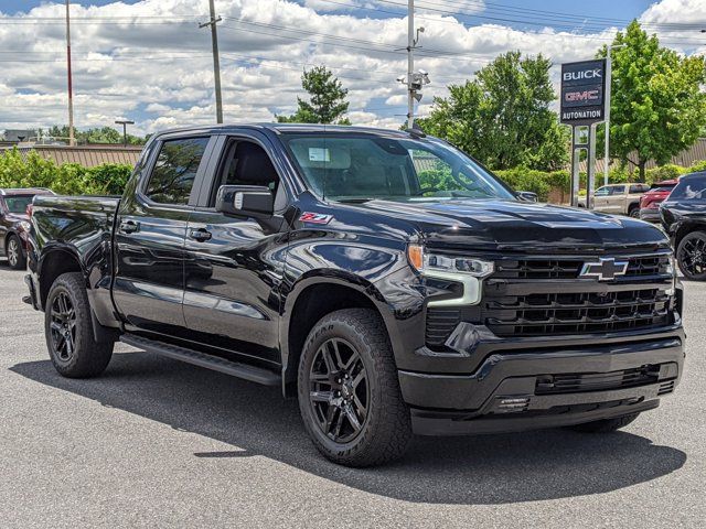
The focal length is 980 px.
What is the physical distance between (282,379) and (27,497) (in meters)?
1.55

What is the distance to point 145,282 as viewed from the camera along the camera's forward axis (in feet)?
22.3

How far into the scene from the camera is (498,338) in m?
4.68

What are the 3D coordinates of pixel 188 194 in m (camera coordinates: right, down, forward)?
(-1.11, -0.47, 6.62)

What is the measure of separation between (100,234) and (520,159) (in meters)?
64.9

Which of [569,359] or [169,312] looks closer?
[569,359]

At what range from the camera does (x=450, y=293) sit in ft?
15.5

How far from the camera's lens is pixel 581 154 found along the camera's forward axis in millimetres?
68188

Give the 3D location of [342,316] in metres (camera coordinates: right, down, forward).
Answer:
(-0.06, 0.28, 5.18)

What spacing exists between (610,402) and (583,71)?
28.6 meters

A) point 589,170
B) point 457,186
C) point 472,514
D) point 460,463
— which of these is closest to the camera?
point 472,514

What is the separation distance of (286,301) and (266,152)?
1.11 m

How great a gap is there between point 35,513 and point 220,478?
93 cm

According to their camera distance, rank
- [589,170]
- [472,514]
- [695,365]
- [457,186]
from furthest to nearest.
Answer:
[589,170], [695,365], [457,186], [472,514]

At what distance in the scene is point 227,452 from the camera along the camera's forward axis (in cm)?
554

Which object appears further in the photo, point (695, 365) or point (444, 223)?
point (695, 365)

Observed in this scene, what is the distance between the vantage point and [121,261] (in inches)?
279

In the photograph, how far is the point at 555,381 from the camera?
4785 millimetres

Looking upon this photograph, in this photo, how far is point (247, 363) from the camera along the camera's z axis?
603 cm

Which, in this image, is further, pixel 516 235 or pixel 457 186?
pixel 457 186

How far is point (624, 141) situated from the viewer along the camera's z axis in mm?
56719

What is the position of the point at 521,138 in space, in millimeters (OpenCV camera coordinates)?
(12206, -9165, 71188)

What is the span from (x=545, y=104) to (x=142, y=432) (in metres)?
69.1
